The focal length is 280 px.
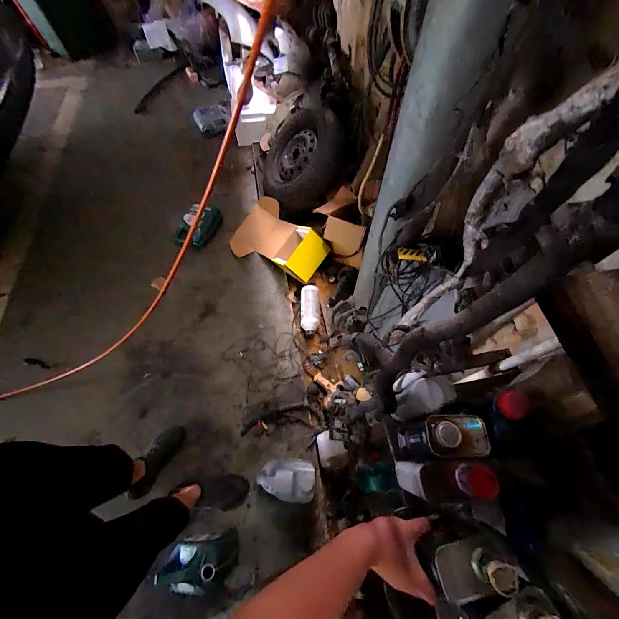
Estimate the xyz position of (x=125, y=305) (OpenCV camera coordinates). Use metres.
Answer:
(-1.220, -0.026, 1.876)

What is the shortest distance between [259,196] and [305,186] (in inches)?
10.60

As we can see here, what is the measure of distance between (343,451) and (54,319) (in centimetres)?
178.1

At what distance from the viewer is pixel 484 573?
0.385m

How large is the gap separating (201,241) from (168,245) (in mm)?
576

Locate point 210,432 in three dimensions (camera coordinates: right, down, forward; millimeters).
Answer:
(-418, 521, 1196)

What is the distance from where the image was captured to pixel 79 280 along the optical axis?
182.6cm

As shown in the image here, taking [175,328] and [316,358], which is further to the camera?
[175,328]

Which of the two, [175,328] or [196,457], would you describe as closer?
[196,457]

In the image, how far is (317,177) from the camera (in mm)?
1525

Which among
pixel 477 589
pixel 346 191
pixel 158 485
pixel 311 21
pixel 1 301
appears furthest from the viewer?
pixel 311 21

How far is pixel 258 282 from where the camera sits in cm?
157.2

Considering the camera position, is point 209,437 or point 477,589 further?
point 209,437

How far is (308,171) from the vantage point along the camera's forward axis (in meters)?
1.489

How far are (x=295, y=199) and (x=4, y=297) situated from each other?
1725 millimetres

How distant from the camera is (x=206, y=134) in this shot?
2248 millimetres

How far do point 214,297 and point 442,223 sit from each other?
1232 millimetres

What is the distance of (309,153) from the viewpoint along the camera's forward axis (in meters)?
1.494

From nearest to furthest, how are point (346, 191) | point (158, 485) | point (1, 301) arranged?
point (158, 485)
point (346, 191)
point (1, 301)

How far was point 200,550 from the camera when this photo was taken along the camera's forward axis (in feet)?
2.856

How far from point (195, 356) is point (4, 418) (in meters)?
0.792

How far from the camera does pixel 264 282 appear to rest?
1.566 meters

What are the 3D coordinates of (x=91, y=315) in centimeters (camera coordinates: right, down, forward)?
(-136.3, 3.8, 176.6)
